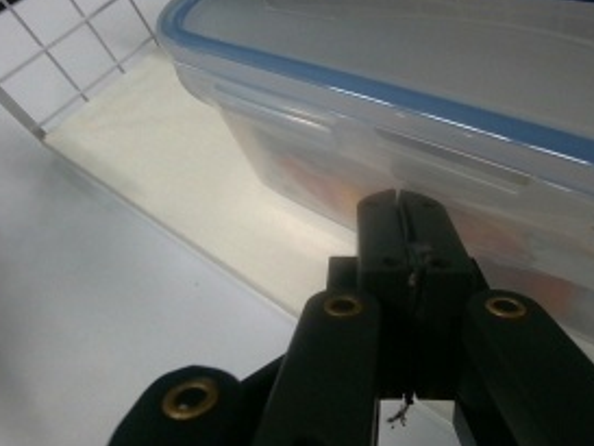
**Question:** In three-dimensional space, how far apart are the spot at (186, 151) and the spot at (399, 286) (cm)?
**Answer:** Estimated: 15.3 centimeters.

**Question:** I want to know how far the spot at (168, 253) is from the camera. I need it in cm.
**Answer:** Its depth is about 19.3 centimeters.

**Question:** How distant is the spot at (90, 38) from the spot at (168, 253) (cm)?
**Answer:** Best guess: 20.0 centimeters.

**Question:** How far apart are the spot at (495, 401) and the spot at (99, 46) in real space, point to point (cm)?
**Answer:** Around 31.7 centimeters.

**Question:** In this picture, how far from the camera is the spot at (186, 151) (cm)?
**Answer:** 20.9 centimeters or so.

**Question:** If I'm looking through this camera, how far away is the spot at (399, 286) (cm)?
**Answer:** It's about 7.7 centimeters away.

**Question:** what depth is the spot at (99, 46) at
I need it in cm.
**Answer:** It's 30.6 centimeters away.

